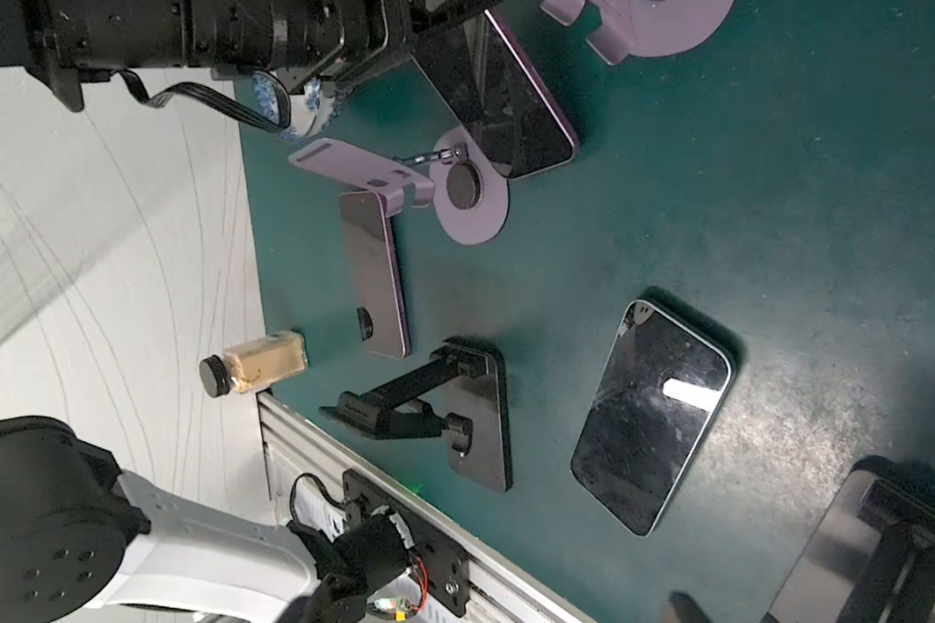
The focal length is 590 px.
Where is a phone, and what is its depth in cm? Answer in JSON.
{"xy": [668, 373], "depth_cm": 35.6}
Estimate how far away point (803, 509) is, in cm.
32.3
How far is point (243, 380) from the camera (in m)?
0.64
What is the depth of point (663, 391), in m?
0.36
